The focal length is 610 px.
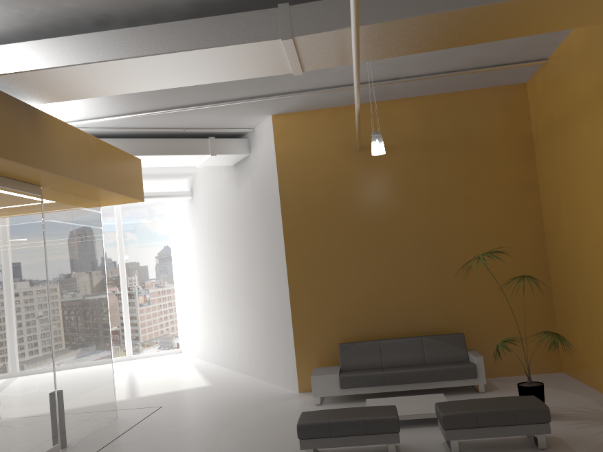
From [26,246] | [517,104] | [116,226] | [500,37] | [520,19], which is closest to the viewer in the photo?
[520,19]

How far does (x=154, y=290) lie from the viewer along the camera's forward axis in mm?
16840

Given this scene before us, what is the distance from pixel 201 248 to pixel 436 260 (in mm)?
6608

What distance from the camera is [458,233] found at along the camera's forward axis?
31.4ft

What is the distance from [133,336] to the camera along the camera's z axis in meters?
16.5

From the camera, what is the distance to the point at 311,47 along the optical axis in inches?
230

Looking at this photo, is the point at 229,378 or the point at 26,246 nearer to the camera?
the point at 26,246

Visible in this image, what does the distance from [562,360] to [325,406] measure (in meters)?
3.70

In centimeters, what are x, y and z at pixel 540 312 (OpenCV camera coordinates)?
(366, 132, 937)

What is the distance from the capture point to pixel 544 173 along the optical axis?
360 inches

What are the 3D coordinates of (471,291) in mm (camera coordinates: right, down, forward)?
(2633, 1019, 9487)

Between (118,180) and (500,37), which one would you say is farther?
(118,180)

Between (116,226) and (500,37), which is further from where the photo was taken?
(116,226)

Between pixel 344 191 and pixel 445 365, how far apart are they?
3.11 m

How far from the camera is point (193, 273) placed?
49.9ft

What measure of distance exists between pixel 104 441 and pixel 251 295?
4275 millimetres

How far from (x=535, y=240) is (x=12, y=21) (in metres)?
7.64

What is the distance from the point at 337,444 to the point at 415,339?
352cm

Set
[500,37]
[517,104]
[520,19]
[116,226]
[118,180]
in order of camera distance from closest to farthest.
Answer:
[520,19] → [500,37] → [118,180] → [517,104] → [116,226]

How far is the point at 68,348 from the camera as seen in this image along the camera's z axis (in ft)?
25.6

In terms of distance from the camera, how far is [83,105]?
8.45 meters

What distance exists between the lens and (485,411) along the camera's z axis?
5.81 meters

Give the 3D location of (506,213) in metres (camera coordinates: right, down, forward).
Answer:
(3.18, -0.20, 9.51)
